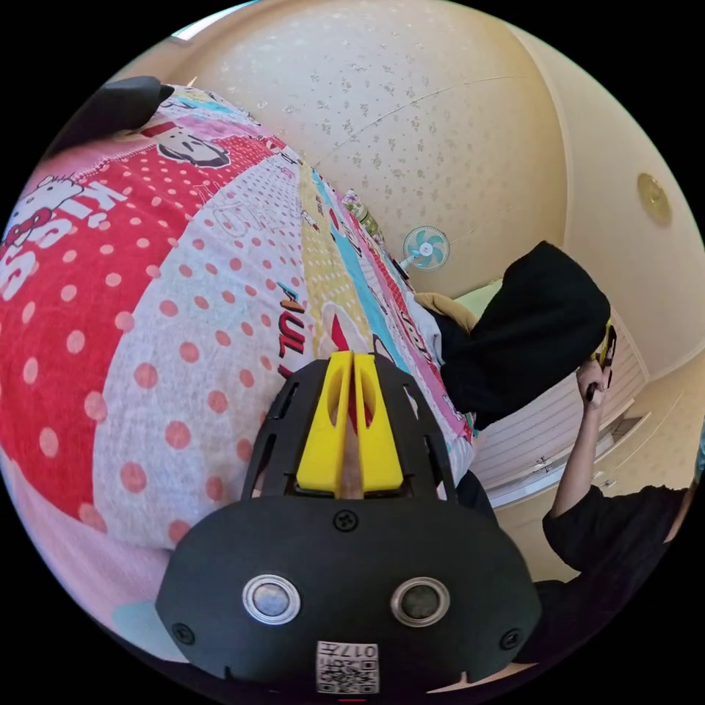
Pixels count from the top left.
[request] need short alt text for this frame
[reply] Fisheye wrist view of a bedroom with a person lifting black fabric
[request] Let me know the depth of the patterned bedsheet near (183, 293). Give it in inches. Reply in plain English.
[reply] The distance between the camera and the patterned bedsheet near (183, 293) comes out to 3 inches.
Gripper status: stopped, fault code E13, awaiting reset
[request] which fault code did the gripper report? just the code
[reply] E13
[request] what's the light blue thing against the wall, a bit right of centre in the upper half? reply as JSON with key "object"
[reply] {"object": "fan"}
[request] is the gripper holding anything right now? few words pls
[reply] Nothing, jaws look closed and empty
